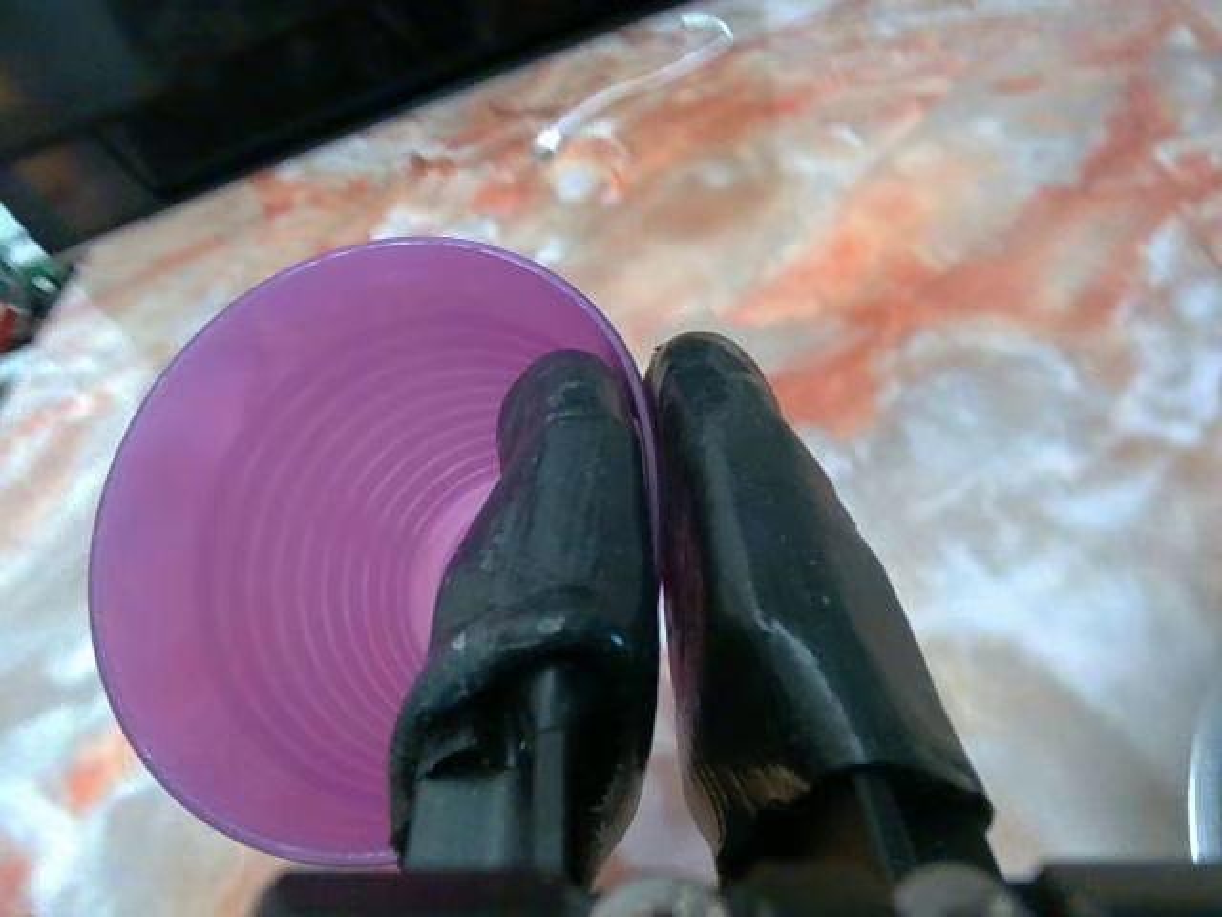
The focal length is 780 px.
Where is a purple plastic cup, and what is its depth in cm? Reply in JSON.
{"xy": [302, 472], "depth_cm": 13.1}
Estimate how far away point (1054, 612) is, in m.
0.191
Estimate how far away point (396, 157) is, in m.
0.591
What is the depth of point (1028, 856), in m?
0.156
